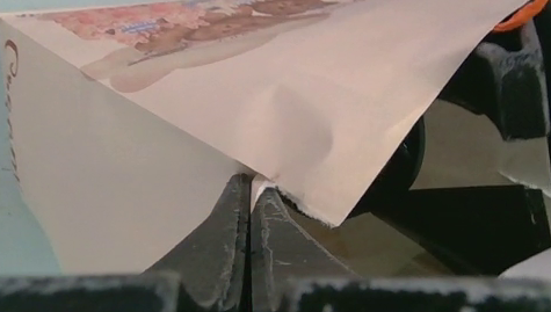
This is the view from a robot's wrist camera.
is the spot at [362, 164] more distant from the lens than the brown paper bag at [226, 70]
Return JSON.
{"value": false}
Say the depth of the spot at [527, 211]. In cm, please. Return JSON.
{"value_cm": 21.1}
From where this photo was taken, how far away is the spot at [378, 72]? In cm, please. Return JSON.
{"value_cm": 13.3}
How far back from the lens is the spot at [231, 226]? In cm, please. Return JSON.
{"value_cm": 10.4}
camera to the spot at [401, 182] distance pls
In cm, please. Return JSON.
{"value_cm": 24.7}
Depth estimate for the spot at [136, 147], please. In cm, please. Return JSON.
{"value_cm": 17.6}
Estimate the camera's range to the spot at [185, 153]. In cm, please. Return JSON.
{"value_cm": 15.6}
